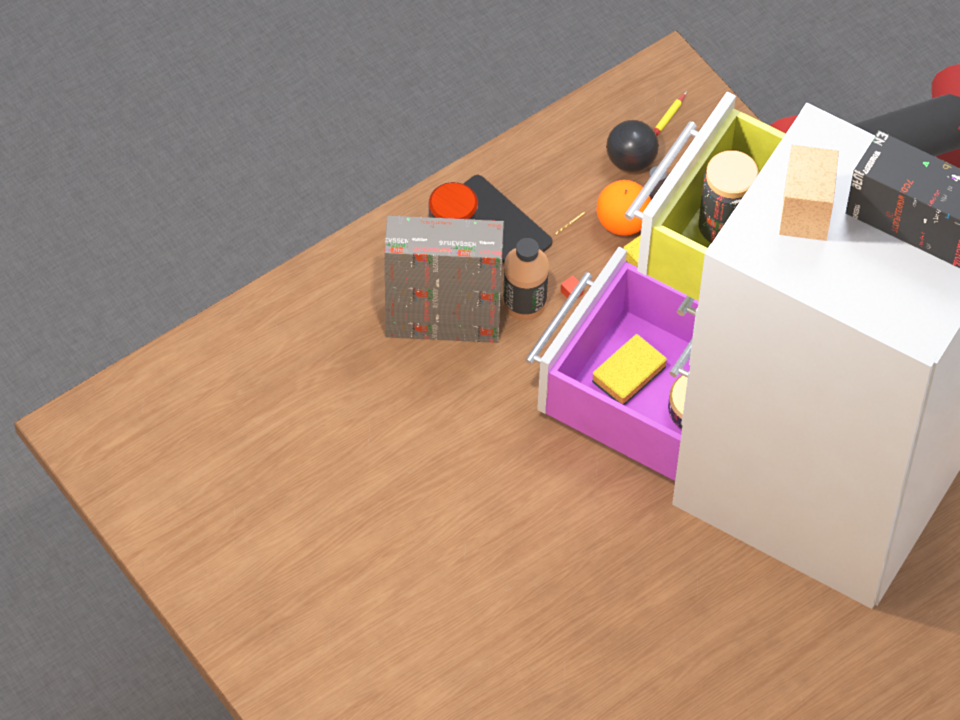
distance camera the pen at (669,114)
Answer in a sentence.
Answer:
It's about 16.3 ft away.
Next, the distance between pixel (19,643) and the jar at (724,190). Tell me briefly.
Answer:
Straight line: 5.9 ft.
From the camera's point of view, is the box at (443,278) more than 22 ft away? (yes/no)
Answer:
No.
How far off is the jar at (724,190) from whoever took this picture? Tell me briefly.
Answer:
13.8 ft or so.
